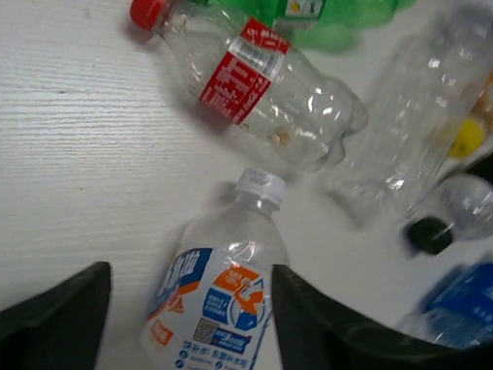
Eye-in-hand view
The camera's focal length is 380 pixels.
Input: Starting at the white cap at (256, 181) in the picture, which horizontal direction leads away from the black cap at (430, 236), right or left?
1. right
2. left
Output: 2
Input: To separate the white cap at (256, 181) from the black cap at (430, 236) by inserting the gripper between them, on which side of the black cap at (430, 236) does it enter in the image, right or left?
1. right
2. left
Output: 2
